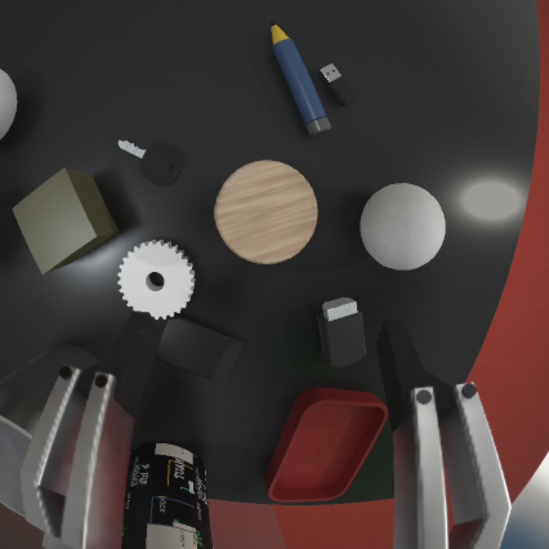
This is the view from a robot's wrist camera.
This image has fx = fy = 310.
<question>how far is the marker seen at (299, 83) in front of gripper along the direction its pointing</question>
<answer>About 13.9 cm, forward only.</answer>
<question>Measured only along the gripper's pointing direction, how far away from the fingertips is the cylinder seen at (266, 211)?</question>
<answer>Around 6.1 cm to go.</answer>
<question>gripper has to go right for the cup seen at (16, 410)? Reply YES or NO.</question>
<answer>NO</answer>
